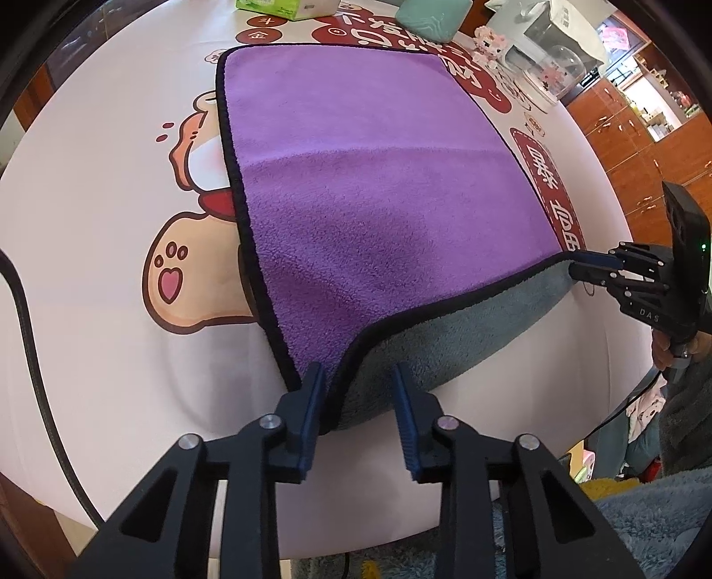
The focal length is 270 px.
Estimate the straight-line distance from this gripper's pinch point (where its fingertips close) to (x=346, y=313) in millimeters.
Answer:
31

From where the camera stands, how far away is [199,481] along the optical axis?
54 mm

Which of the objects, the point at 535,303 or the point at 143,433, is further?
the point at 535,303

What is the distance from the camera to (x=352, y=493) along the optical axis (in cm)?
12.5

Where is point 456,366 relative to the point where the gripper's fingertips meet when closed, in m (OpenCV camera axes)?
(0.056, 0.001, 0.010)

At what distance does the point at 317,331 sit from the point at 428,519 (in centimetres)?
14.4

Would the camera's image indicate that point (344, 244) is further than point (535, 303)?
No

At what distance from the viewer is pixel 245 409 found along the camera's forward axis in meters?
0.120

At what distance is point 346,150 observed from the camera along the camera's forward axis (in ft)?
0.550

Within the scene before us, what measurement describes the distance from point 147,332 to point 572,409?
0.351m

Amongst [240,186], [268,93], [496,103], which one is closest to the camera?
[240,186]

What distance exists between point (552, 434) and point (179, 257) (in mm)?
315

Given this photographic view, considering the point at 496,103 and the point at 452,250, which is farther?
the point at 496,103

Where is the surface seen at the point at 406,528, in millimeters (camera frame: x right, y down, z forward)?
(33, 143, 127)

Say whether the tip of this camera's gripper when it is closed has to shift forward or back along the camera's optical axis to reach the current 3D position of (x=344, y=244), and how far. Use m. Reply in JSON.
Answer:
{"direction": "forward", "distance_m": 0.021}

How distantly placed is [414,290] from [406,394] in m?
0.077

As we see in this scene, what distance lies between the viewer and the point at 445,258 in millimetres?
171

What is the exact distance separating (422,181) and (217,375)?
7.13 inches

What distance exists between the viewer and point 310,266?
5.59 inches

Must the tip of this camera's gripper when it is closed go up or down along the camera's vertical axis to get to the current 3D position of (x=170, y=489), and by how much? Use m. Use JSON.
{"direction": "down", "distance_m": 0.017}

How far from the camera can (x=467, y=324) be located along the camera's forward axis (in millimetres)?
145

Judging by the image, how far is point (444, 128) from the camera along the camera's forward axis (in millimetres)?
211

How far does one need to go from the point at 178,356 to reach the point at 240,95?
0.191 meters

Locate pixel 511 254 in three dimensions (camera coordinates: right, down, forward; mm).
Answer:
(129, -38, 196)

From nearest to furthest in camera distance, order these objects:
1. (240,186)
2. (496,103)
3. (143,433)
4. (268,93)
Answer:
(143,433)
(240,186)
(268,93)
(496,103)

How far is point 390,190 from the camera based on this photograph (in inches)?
6.70

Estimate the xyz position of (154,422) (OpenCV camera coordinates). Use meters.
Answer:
(-0.103, 0.062, 0.103)
